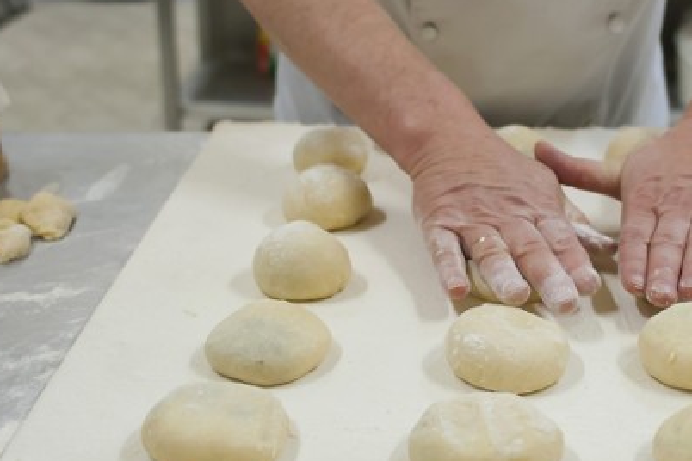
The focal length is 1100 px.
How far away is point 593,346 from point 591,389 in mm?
72

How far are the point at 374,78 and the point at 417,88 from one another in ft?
0.17

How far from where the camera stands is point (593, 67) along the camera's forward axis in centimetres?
154

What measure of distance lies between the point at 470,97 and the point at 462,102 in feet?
1.11

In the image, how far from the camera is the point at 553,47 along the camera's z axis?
1.49 m

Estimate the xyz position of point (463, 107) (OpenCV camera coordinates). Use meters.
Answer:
(0.13, -0.14, 1.22)

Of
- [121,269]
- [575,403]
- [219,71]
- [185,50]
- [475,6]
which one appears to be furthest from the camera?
[185,50]

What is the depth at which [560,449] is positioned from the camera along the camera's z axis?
2.80 ft

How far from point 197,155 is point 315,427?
671 mm

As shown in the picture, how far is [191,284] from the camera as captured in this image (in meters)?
1.16

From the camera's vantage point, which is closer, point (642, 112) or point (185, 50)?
point (642, 112)

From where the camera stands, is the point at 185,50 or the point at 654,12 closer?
the point at 654,12

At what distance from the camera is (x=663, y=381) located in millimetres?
954

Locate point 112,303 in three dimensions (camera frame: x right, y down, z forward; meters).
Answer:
(-0.22, 0.07, 1.11)

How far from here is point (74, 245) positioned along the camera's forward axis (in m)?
1.31

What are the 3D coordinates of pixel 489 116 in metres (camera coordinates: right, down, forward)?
(0.21, -0.17, 1.60)

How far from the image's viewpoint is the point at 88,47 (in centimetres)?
503

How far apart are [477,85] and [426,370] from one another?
651mm

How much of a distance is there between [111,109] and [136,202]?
9.66ft

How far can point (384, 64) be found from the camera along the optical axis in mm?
1243

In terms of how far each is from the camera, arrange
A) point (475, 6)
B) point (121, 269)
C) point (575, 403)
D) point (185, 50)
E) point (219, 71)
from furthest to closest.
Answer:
1. point (185, 50)
2. point (219, 71)
3. point (475, 6)
4. point (121, 269)
5. point (575, 403)

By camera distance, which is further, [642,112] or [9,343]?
[642,112]

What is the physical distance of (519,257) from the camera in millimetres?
1067
